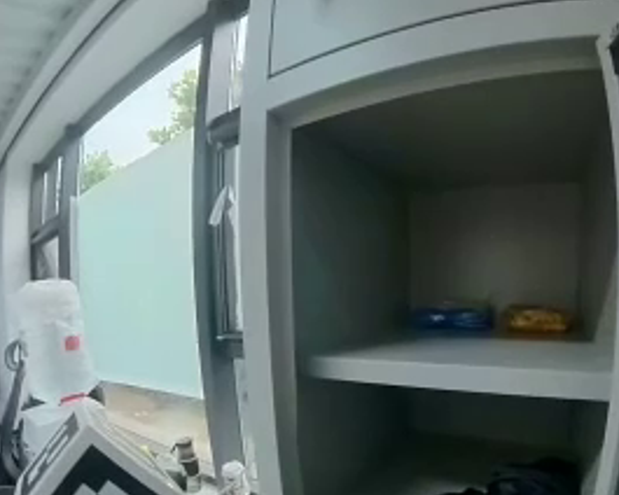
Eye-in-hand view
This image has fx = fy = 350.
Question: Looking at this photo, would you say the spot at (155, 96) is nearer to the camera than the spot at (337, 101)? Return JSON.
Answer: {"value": false}

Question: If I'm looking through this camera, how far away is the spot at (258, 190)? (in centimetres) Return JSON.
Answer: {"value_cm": 29.5}

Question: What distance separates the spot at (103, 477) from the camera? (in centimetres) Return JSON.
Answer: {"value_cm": 13.3}

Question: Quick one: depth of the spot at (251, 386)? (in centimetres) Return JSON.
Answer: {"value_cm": 28.2}

